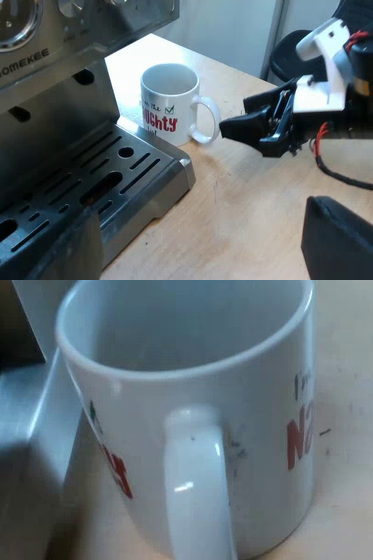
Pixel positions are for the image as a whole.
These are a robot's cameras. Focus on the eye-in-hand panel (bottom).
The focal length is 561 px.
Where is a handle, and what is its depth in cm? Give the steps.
Pixel: (205, 528)
Endpoints: (167, 523), (231, 516)
Size in the image = √((231 - 167)² + (523 - 516)²) = 64 px
Real size ≈ 1.7 cm
Distance from the camera = focal length · real size / size in the image = 561 · 1.7 / 64 = 14.9 cm
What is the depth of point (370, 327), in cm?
31.2
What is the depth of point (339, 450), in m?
0.255
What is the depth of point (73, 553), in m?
0.237
